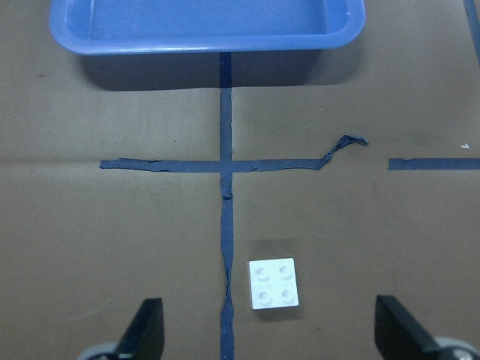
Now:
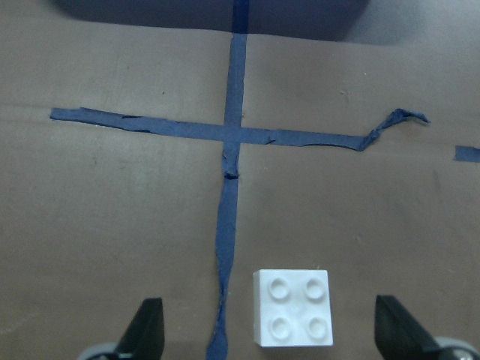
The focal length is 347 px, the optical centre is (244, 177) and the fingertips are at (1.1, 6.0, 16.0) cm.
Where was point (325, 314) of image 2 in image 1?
[293, 286]
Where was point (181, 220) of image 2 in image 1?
[196, 231]
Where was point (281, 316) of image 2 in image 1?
[264, 289]
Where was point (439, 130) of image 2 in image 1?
[376, 148]
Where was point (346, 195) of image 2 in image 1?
[308, 203]
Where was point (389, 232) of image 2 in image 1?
[339, 227]
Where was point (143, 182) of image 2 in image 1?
[168, 207]
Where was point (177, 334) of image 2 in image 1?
[200, 306]
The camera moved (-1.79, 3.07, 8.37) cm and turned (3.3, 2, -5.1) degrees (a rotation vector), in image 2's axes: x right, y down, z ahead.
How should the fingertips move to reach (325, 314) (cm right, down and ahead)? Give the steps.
Same point in image 1: (293, 286)
Lens distortion: small
With the camera's turn undone = (293, 286) rotated by (-3.3, -2, 5.1) degrees = (271, 311)
Parallax in x = 271 - 325 = -54 px
Pixels from centre = 271 - 244 = 27 px
Depth = (focal length * move right - pixels from centre * move ahead) / parallax = (347 * (-1.79) - 27 * 8.37) / (-54) = (-621.13 - 225.99) / (-54) = -847.12 / (-54) = 15.7 cm
Right of the camera = (x - centre x) * depth / focal length = (325 - 244) * 15.7 / 347 = 3.7 cm
Down from the camera = (y - centre y) * depth / focal length = (314 - 177) * 15.7 / 347 = 6.2 cm
Offset = (right, down, depth) - fingertips = (3.7, 6.2, 15.7) - (1.1, 6.0, 16.0) = (2.6, 0.2, -0.3) cm
Between the fingers? maybe
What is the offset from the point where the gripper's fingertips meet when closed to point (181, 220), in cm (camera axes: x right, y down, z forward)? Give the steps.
Same point in image 1: (196, 231)
Lens distortion: small
With the camera's turn undone = (196, 231) rotated by (-3.3, -2, 5.1) degrees = (177, 247)
Parallax in y = 247 - 220 = 27 px
Pixels from centre = 247 - 177 = 70 px
Depth = (focal length * move down - pixels from centre * move ahead) / parallax = (347 * 3.07 - 70 * 8.37) / 27 = (1065.29 - 585.9) / 27 = 479.39 / 27 = 17.8 cm
Right of the camera = (x - centre x) * depth / focal length = (181 - 244) * 17.8 / 347 = -3.2 cm
Down from the camera = (y - centre y) * depth / focal length = (220 - 177) * 17.8 / 347 = 2.2 cm
Offset = (right, down, depth) - fingertips = (-3.2, 2.2, 17.8) - (1.1, 6.0, 16.0) = (-4.3, -3.8, 1.8) cm
Between the fingers? no
